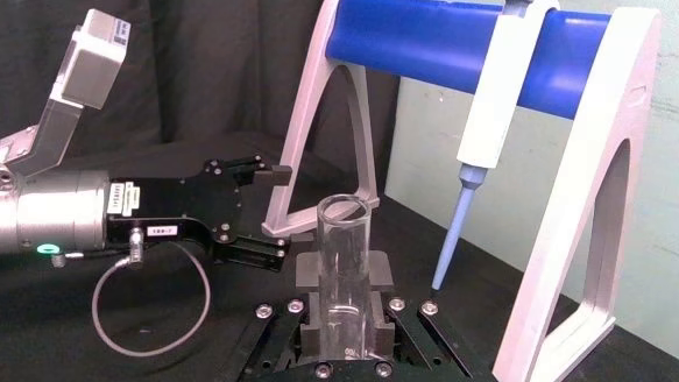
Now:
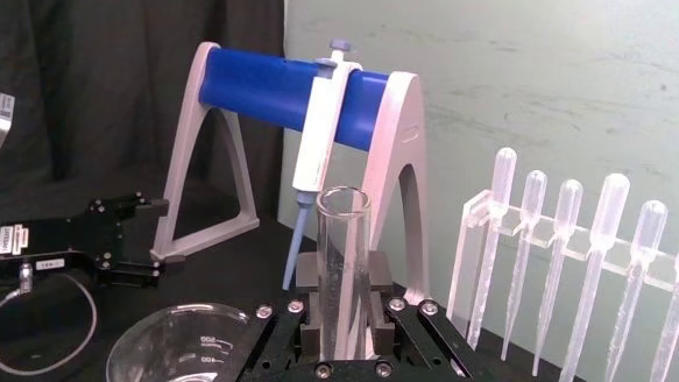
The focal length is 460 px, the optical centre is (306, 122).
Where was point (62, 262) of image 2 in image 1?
[175, 230]
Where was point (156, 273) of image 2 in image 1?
[281, 252]
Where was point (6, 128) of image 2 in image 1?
[119, 61]
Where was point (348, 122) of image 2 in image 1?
[539, 80]
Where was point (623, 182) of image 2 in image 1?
out of view
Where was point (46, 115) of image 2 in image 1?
[156, 74]
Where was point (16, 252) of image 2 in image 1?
[127, 213]
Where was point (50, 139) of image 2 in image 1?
[160, 98]
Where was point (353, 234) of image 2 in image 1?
moved
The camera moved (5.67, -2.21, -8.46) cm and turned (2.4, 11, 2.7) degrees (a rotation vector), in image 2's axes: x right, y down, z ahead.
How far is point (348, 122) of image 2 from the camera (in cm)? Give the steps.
Same point in image 1: (539, 80)
Lens distortion: small
Without the rotation = (539, 80) rotated by (-2.4, -11, -2.7) degrees = (435, 94)
Parallax in x = 435 - 348 = 87 px
Pixels from centre = 435 - 306 = 129 px
Depth = (focal length · move right - pixels from centre · move ahead) / parallax = (460 · 5.67 - 129 · (-8.46)) / 87 = (2608.2 - (-1091.34)) / 87 = 3699.54 / 87 = 42.5 cm
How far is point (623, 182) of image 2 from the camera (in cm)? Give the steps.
Same point in image 1: out of view, so can't triangulate
Depth ≈ 29.1 cm
